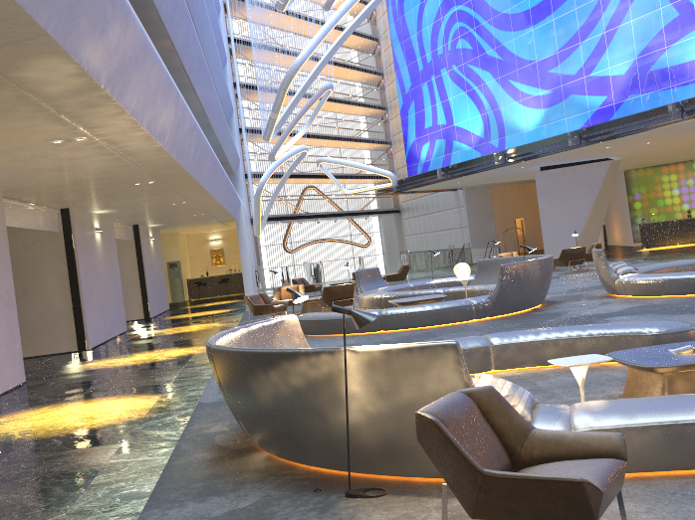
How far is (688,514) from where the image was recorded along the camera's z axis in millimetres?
4906

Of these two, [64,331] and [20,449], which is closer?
[20,449]

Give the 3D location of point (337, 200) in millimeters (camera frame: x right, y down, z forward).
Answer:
(-709, -3943, 58268)

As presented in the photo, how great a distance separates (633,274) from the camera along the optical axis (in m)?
17.7

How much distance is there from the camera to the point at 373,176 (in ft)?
208

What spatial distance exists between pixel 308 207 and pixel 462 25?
1799 cm

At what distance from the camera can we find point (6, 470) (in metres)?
8.04

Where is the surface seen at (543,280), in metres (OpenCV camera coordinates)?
(3.78, 0.40, 17.40)

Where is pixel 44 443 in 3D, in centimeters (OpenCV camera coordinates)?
(-321, 195, 918)

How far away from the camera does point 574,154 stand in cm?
3572

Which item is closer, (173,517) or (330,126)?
(173,517)

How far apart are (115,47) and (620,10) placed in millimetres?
26379

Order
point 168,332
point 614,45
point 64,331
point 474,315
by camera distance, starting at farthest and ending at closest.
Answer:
point 614,45 → point 168,332 → point 64,331 → point 474,315

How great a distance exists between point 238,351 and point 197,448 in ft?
5.54

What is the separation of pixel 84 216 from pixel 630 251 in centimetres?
2502

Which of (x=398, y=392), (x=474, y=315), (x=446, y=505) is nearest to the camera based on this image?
(x=446, y=505)

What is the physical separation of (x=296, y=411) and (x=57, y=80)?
367cm

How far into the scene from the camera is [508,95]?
3781cm

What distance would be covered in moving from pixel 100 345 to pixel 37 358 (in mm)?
1921

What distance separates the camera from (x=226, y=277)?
1735 inches

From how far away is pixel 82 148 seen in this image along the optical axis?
11.8 m

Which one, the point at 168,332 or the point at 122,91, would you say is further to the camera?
the point at 168,332

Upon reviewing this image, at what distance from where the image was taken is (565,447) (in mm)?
4969
